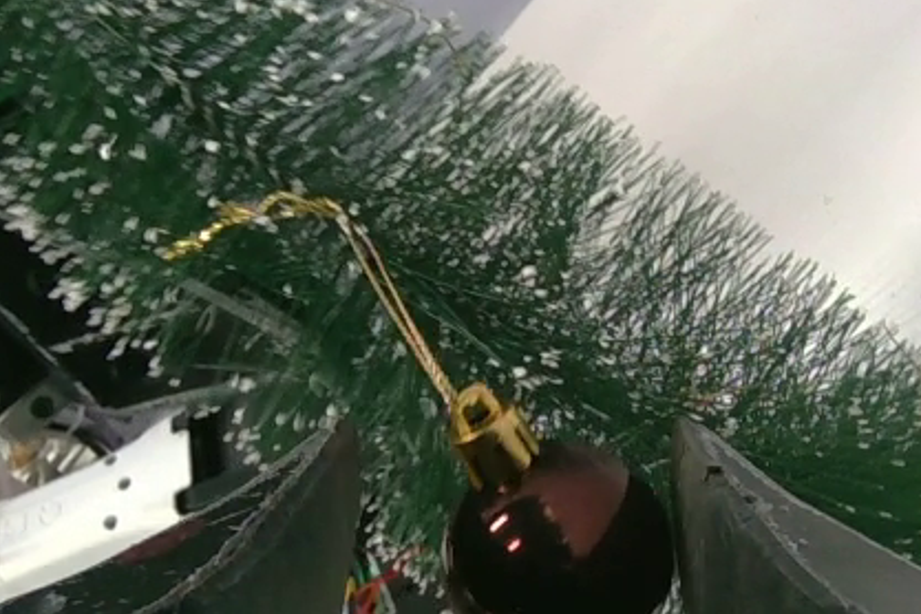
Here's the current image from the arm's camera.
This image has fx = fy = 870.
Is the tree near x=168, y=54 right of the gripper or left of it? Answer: left
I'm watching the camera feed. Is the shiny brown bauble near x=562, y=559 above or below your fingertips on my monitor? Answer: below
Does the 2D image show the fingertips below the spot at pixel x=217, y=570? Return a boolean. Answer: false
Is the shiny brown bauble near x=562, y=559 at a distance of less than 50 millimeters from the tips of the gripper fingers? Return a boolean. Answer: true
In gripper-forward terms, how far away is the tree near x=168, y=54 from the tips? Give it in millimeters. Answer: 46 millimeters
